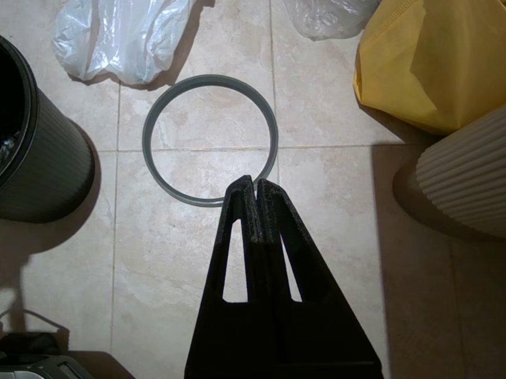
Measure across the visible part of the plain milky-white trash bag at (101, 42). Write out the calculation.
True span ~ 23.2 cm
Edges: (52, 42), (178, 42)
Apparent span = 178 - 52 = 126 px
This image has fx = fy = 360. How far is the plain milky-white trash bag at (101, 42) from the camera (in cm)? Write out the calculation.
Distance = focal length * true span / apparent span = 360 * 23.2 / 126 = 66.3 cm
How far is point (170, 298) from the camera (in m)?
0.649
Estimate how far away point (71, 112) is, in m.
0.705
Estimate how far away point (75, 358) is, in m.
0.633
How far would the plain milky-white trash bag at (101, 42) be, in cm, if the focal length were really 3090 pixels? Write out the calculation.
Distance = focal length * true span / apparent span = 3090 * 23.2 / 126 = 569.0 cm
